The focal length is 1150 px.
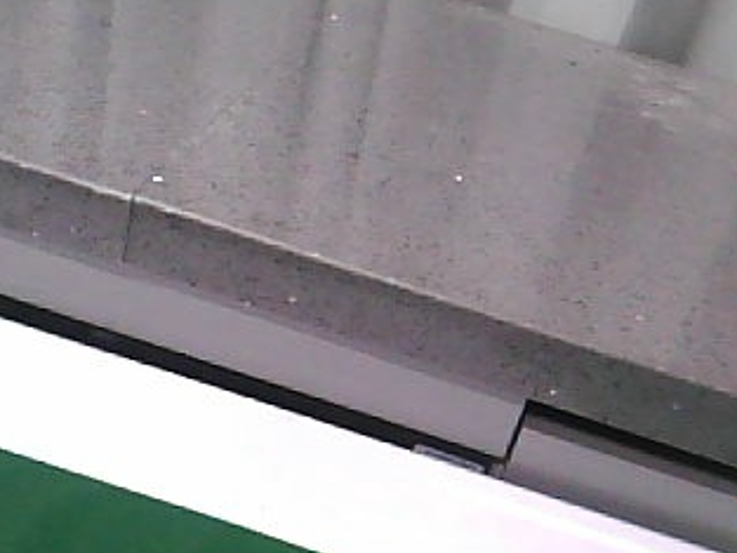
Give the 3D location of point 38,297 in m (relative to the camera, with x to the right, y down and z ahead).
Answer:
(-0.177, 0.012, 0.618)

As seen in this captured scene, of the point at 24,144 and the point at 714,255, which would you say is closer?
the point at 24,144

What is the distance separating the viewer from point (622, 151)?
81.7 centimetres

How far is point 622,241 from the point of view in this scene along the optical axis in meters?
0.678

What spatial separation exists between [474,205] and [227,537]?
30.9cm

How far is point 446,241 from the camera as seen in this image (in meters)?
0.620

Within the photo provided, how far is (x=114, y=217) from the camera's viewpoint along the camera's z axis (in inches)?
22.99

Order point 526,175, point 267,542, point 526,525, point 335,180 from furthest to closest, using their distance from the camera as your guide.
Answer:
point 526,175 → point 335,180 → point 526,525 → point 267,542

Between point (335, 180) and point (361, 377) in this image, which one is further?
point (335, 180)

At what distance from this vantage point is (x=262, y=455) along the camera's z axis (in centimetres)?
57.5

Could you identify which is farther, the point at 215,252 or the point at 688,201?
the point at 688,201

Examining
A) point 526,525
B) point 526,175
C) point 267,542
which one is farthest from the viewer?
point 526,175

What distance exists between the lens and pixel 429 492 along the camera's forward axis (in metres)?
0.579

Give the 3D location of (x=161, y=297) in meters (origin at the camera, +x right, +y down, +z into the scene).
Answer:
(-0.108, 0.011, 0.601)

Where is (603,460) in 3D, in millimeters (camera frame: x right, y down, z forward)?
(121, 94, 588)

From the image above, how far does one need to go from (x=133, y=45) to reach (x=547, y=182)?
0.930 feet

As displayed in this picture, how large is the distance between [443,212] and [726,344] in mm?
169

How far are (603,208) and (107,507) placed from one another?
40.3cm

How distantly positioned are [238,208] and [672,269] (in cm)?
25.1

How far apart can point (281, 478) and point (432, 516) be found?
0.077 metres

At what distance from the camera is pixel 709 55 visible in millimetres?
1068

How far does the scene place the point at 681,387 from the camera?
55.3cm

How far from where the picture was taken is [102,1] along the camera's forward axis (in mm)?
829
